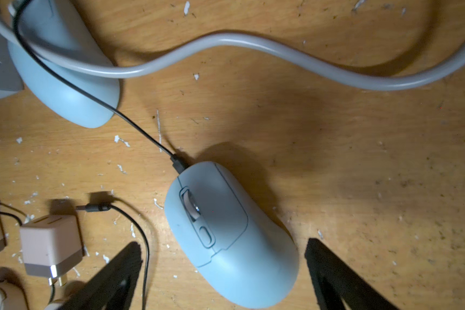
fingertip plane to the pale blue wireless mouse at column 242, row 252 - 0.8 centimeters
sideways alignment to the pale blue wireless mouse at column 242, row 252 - Right: 0.8 centimeters
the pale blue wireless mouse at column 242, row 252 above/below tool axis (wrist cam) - Down: 1.2 centimeters
